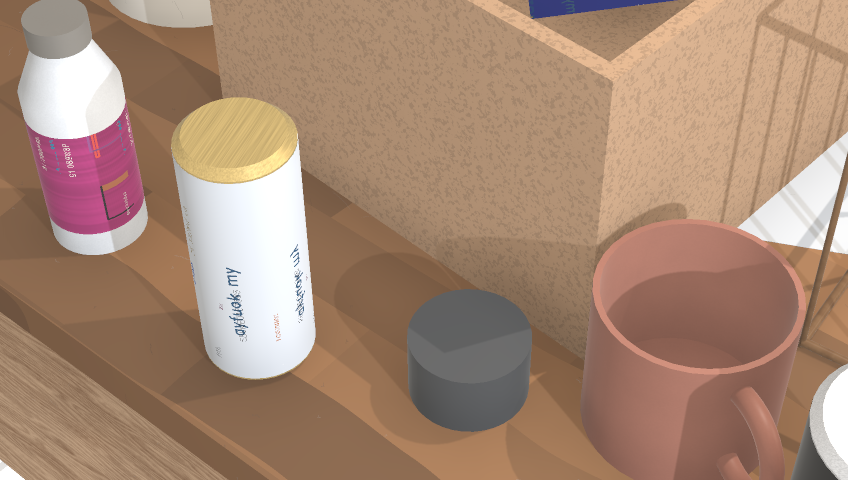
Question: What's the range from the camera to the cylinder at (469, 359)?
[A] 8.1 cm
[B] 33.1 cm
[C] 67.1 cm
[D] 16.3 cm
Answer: [C] 67.1 cm

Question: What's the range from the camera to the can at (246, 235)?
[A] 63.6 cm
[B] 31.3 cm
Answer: [A] 63.6 cm

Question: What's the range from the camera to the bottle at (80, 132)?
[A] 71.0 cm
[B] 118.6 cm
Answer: [A] 71.0 cm

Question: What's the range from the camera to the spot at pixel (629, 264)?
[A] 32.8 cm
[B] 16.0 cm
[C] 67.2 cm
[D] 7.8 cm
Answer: [C] 67.2 cm

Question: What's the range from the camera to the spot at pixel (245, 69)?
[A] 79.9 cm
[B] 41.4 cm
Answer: [A] 79.9 cm

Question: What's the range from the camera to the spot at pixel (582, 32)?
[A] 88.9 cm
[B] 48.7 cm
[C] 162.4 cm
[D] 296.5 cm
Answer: [A] 88.9 cm

